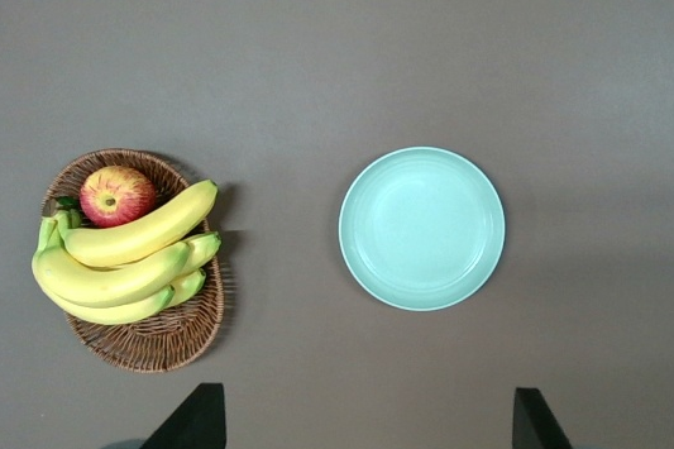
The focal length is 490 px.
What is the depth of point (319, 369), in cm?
64.2
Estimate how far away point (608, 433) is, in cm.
64.8
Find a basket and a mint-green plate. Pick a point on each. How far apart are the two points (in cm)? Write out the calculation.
Basket: at (167, 339), depth: about 62.6 cm
Mint-green plate: at (420, 224), depth: about 60.5 cm
Offset across the image: about 35.6 cm
Depth offset = 62.6 - 60.5 = 2.1 cm
Straight-line distance = sqrt(offset across the image^2 + depth offset^2) = sqrt(35.6^2 + 2.1^2) = 35.7 cm
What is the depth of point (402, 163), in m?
0.591
